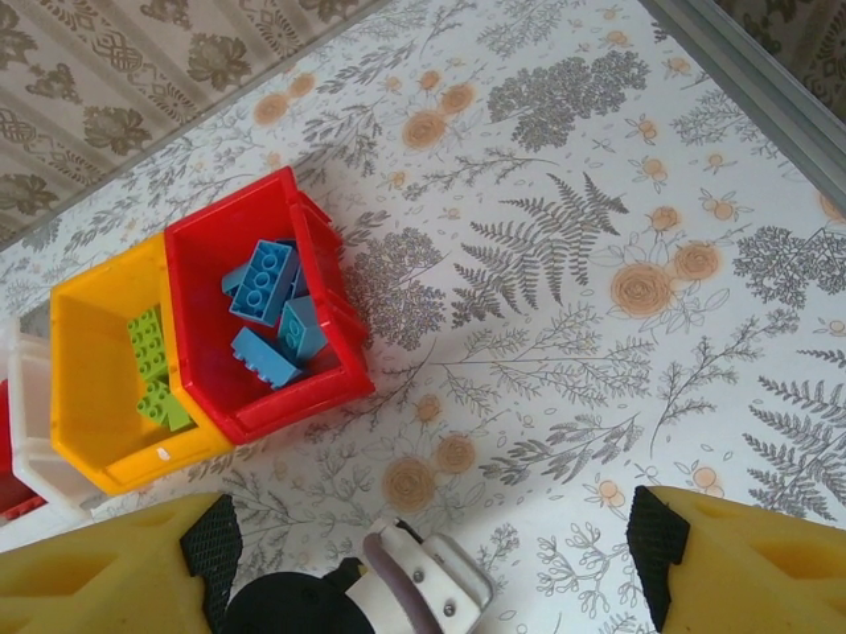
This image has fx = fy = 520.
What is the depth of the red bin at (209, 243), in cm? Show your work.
Real size ~ 18.3 cm
Edge pixels: (217, 202), (304, 418)
Size in pixels = sqrt((304 - 217)**2 + (418 - 202)**2) = 233 px
Distance = focal length * real size / size in pixels = 520 * 18.3 / 233 = 40.8 cm
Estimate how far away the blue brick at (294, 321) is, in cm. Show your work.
Real size ~ 4.9 cm
Edge pixels: (287, 301), (308, 358)
Size in pixels = sqrt((308 - 287)**2 + (358 - 301)**2) = 61 px
Distance = focal length * real size / size in pixels = 520 * 4.9 / 61 = 41.8 cm
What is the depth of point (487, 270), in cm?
40.6
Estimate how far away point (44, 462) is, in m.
0.401
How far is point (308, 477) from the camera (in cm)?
39.7
